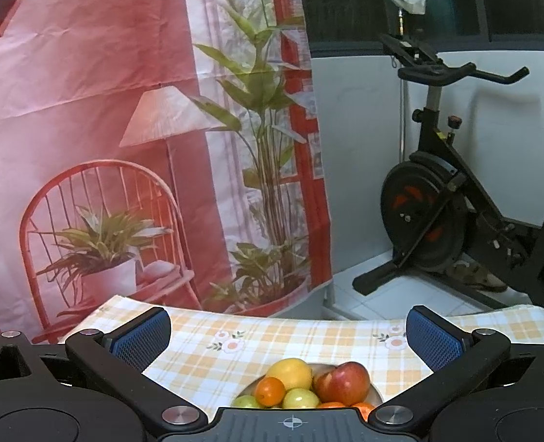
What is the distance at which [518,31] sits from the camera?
1.07 metres

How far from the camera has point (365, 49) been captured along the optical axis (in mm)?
1541

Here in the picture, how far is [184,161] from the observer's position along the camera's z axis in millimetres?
863

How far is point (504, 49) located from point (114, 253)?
1.48 m

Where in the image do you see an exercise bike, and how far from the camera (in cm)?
[475,200], 112.3 cm

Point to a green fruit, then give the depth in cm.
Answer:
[300, 398], 39.0 cm

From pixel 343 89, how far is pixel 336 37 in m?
0.31

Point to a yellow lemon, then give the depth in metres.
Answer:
[291, 374], 0.428 metres

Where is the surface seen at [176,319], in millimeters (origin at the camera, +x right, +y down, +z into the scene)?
(-188, 192, 673)

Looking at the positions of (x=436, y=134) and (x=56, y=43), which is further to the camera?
(x=436, y=134)

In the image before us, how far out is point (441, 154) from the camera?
3.995 ft

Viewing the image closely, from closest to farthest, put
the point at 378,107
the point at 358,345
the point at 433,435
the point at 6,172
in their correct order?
the point at 433,435 < the point at 358,345 < the point at 6,172 < the point at 378,107

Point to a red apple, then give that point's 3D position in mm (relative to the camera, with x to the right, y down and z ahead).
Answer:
(347, 382), at (86, 190, 388)

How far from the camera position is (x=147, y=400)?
0.200 feet

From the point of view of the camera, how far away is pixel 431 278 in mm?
1461

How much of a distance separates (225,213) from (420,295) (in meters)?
0.92

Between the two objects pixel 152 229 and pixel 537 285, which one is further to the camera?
pixel 537 285

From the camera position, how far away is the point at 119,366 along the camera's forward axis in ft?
0.24

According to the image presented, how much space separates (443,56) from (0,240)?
1.67 m

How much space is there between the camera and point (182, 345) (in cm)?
59.5

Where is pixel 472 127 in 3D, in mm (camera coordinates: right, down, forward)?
(842, -400, 1324)

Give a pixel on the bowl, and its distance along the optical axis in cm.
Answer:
(376, 395), 39.7 cm
